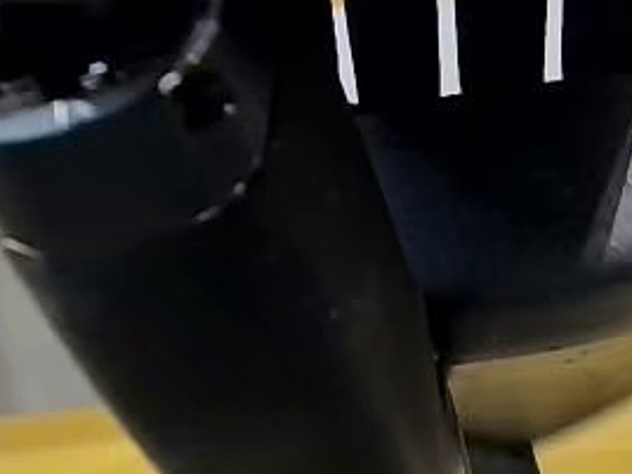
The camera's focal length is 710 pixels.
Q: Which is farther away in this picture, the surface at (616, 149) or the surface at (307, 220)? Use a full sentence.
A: Seen from the camera, of the surface at (616, 149) and the surface at (307, 220) the further one is the surface at (616, 149).
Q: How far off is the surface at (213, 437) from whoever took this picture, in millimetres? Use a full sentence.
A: In this image, the depth of the surface at (213, 437) is roughly 70 mm.
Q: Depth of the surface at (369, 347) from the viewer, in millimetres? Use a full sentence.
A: The camera sees the surface at (369, 347) at a depth of 71 mm.
